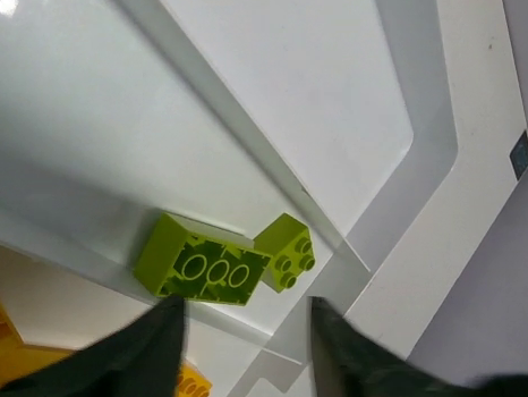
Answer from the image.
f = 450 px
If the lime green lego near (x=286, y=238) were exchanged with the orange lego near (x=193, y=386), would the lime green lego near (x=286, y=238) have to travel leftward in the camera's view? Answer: yes
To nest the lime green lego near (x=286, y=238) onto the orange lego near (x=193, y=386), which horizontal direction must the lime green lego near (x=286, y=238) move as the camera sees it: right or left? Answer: left
